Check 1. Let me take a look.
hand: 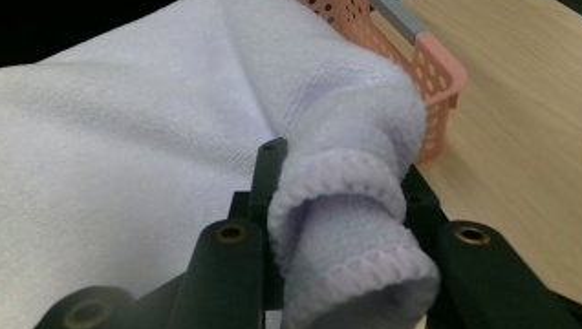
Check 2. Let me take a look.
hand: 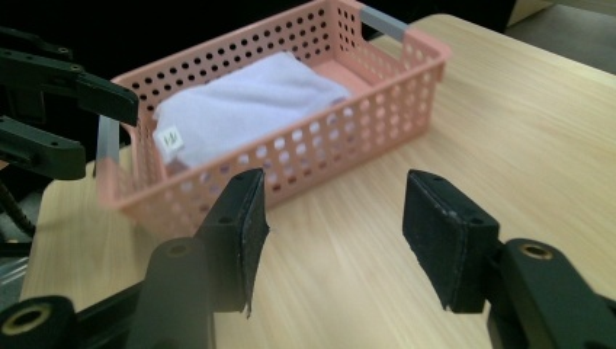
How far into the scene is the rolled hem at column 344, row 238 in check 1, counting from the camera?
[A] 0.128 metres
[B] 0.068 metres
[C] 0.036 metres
[B]
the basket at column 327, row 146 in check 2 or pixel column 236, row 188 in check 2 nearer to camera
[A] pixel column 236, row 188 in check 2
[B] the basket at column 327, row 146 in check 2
[A]
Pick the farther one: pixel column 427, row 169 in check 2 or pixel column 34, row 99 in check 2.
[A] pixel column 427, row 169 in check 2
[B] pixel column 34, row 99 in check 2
[A]
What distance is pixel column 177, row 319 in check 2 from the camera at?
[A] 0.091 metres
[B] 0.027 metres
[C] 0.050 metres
[C]
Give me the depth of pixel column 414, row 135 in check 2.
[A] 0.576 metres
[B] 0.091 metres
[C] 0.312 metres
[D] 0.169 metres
[C]
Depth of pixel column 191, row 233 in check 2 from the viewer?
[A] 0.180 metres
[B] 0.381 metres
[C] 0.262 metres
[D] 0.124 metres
[C]
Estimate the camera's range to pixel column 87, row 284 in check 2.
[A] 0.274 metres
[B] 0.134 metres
[A]
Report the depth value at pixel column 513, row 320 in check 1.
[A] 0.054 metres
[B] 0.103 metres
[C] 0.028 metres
[A]
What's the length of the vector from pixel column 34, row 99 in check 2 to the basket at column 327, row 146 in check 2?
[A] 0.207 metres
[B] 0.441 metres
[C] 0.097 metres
[A]
